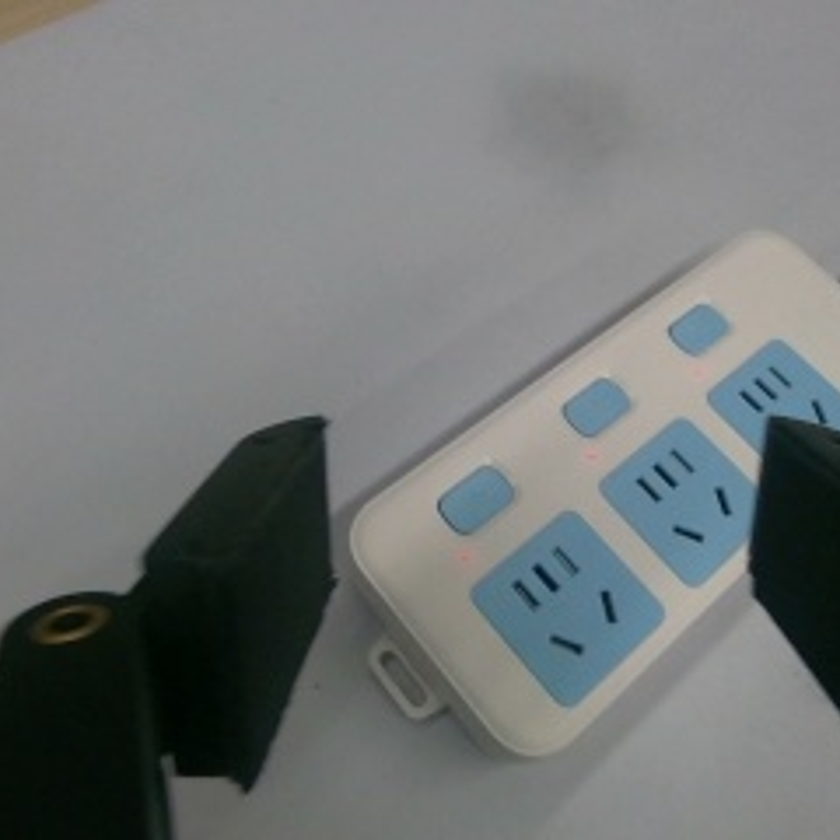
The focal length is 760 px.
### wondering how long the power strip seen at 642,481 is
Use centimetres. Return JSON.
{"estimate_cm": 17.5}

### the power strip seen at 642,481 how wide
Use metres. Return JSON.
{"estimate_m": 0.070}

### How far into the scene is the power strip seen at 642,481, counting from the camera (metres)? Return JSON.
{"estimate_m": 0.193}

